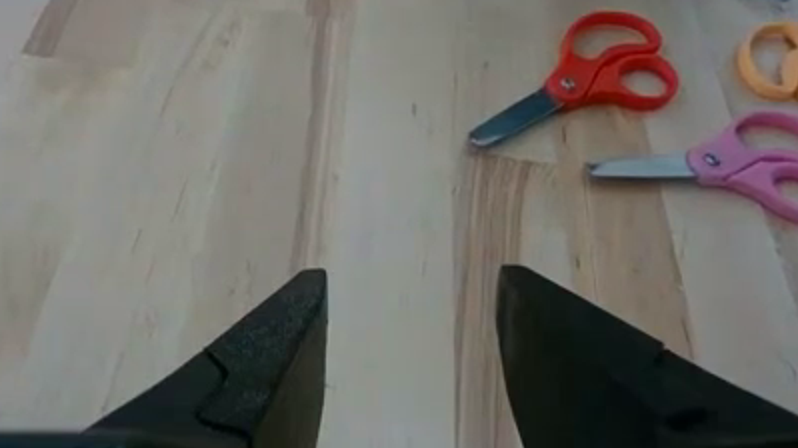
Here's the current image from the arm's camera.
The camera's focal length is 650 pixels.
the red scissors at (583, 83) sideways distance from gripper: Right: 3.4 inches.
Euclidean distance to the pink scissors at (739, 167) from fingertips: 8.4 inches.
the red scissors at (583, 83) depth along approach from the fingertips: 7.1 inches.
